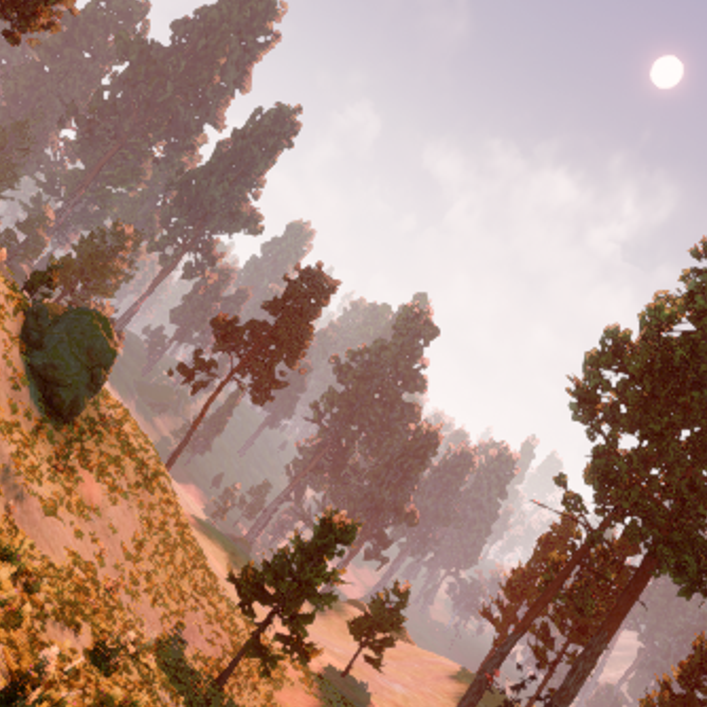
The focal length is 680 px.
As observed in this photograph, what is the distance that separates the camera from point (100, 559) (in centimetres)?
2332

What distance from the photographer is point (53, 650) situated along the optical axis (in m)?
7.61

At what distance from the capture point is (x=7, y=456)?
18.8 m

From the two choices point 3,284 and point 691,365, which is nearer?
point 3,284

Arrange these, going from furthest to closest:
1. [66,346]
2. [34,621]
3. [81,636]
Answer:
[66,346]
[81,636]
[34,621]

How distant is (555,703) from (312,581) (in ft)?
55.2

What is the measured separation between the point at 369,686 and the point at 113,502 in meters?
23.1

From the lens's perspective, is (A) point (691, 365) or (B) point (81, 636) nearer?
(B) point (81, 636)

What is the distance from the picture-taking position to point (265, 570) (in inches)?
1119

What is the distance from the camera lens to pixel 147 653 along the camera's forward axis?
2228 cm

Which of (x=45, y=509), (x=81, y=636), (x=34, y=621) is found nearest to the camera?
(x=34, y=621)

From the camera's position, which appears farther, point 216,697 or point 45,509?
point 216,697

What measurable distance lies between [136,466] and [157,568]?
444cm

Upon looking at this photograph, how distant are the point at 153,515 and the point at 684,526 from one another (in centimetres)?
2570

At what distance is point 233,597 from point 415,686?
57.5 ft

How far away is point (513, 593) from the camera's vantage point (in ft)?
193

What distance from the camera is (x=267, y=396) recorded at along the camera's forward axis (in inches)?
2409

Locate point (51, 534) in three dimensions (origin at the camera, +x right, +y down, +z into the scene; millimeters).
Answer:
(-8380, 5113, 19744)

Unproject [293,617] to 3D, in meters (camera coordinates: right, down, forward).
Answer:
(-2.34, 10.88, 28.20)

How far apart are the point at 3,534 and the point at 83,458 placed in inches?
365

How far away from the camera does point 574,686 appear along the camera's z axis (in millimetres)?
34824

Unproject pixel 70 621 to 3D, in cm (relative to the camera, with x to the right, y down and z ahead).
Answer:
(-512, 493, 1287)

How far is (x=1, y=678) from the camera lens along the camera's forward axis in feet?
25.7
